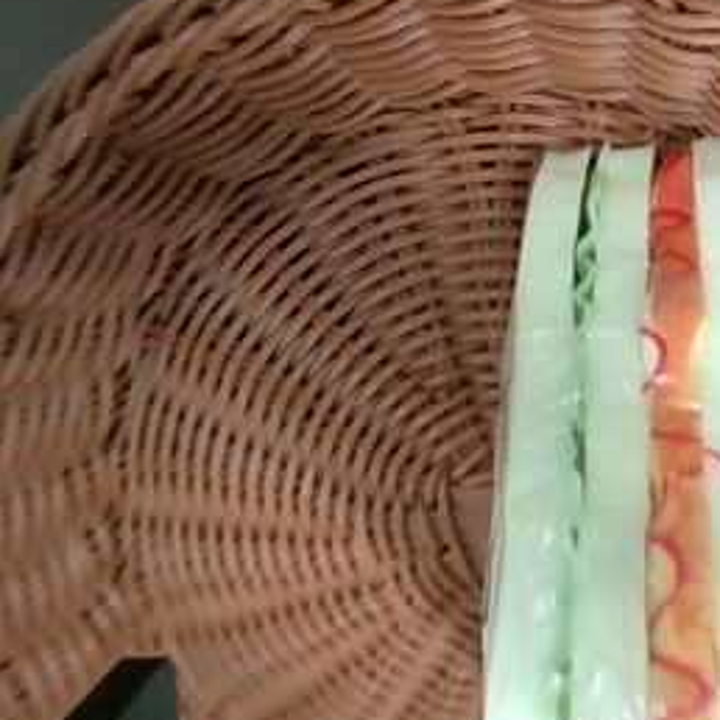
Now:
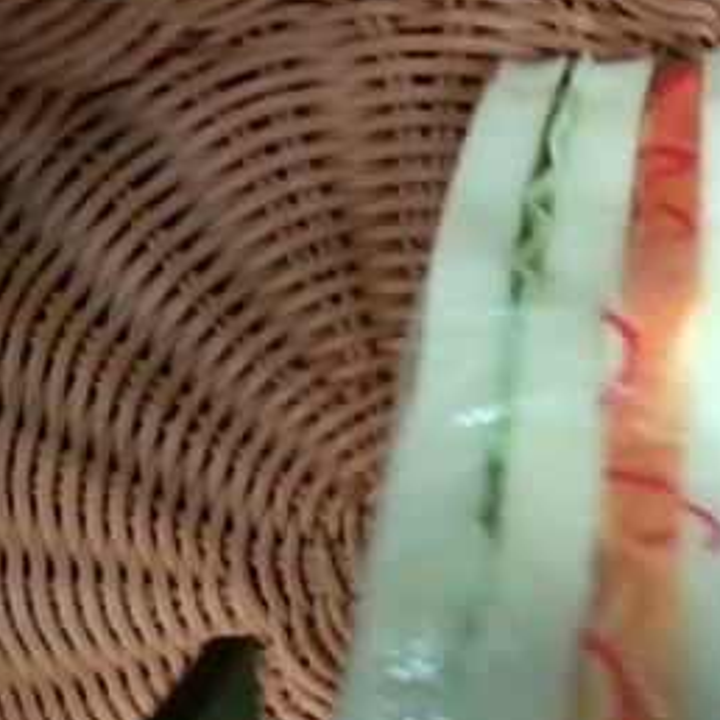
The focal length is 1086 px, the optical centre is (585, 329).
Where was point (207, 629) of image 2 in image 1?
[336, 577]
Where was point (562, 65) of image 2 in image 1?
[590, 152]
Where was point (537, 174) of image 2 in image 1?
[581, 234]
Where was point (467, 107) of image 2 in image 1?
[521, 184]
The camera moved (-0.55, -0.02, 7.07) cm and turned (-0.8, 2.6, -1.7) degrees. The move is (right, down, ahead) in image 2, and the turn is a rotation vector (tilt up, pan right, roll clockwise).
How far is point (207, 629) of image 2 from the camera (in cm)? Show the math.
In image 1: (336, 577)
Lens distortion: small
With the camera's turn undone = (336, 577) rotated by (0.8, -2.6, 1.7) degrees = (277, 556)
Shift in y = 556 - 629 = -73 px
Pixels from centre = 556 - 329 = 227 px
Depth = (focal length · move down - pixels from centre · move ahead) / shift = (1086 · (-0.02) - 227 · 7.07) / (-73) = (-21.72 - 1604.89) / (-73) = -1626.61 / (-73) = 22.3 cm
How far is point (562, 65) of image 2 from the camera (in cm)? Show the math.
In image 1: (590, 152)
Lens distortion: small
With the camera's turn undone = (590, 152) rotated by (0.8, -2.6, 1.7) degrees = (546, 136)
Shift in y = 136 - 65 = 71 px
Pixels from centre = 136 - 329 = -193 px
Depth = (focal length · move down - pixels from centre · move ahead) / shift = (1086 · (-0.02) - (-193) · 7.07) / 71 = (-21.72 - (-1364.51)) / 71 = 1342.79 / 71 = 18.9 cm
